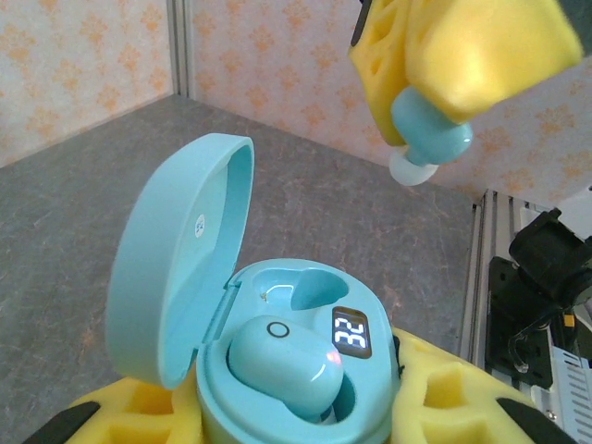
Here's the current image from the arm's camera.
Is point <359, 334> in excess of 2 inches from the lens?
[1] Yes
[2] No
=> [1]
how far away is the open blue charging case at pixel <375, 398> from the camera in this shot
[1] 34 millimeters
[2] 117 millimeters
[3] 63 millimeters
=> [3]
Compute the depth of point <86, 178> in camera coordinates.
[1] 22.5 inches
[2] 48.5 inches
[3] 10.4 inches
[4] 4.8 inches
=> [1]
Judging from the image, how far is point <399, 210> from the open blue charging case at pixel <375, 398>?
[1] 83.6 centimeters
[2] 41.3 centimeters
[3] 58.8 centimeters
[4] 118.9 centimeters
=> [3]
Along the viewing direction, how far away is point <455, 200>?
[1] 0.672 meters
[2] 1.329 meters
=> [1]
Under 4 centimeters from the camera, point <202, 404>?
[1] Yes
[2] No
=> [2]
